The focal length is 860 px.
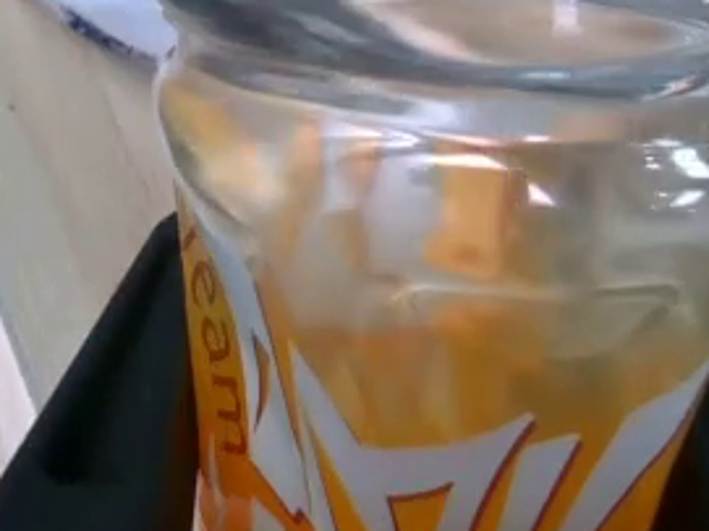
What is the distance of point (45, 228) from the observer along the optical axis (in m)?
0.371

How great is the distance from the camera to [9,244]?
0.346 metres

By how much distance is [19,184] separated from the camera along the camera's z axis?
1.242 feet

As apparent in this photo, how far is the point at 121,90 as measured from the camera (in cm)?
53.3

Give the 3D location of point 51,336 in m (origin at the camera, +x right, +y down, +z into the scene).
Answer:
(-0.116, 0.027, 0.327)

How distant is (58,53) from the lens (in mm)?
498

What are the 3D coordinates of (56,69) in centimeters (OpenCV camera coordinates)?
(-16.9, -11.2, 48.2)

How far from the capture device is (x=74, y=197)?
40.5cm

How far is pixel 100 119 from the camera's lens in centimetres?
48.3

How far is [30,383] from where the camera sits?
30.1cm

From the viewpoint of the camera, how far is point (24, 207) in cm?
37.0
